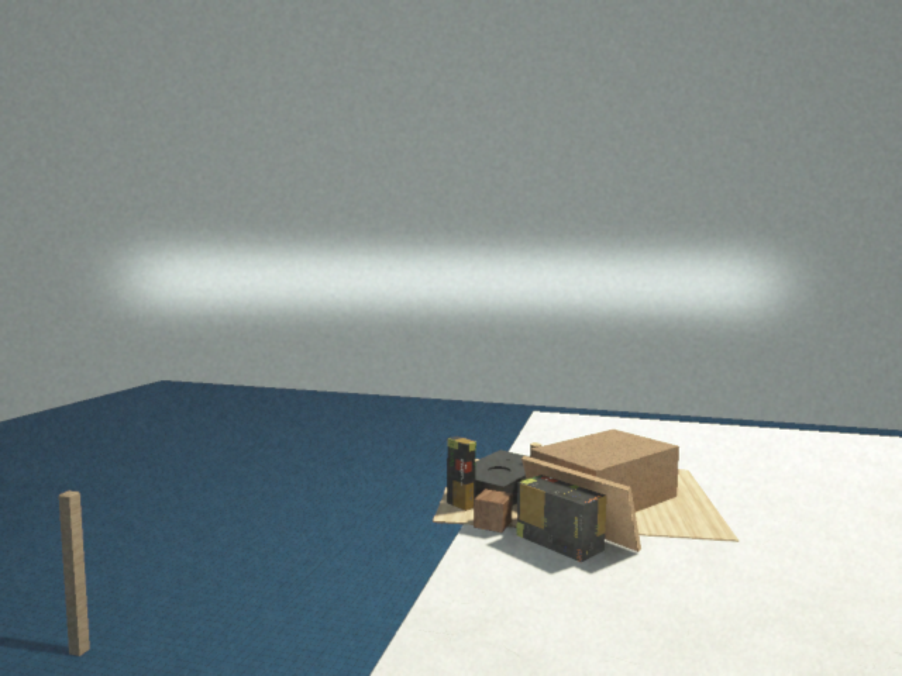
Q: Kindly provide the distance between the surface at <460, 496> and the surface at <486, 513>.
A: About 8.1 centimeters.
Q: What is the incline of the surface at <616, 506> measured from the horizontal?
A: About 70°.
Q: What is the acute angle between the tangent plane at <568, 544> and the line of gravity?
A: About 0°.
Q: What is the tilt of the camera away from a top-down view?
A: About 83°.
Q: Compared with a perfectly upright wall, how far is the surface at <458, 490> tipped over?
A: About 0°.
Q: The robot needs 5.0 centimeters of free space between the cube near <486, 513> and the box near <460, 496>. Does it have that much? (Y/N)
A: N.
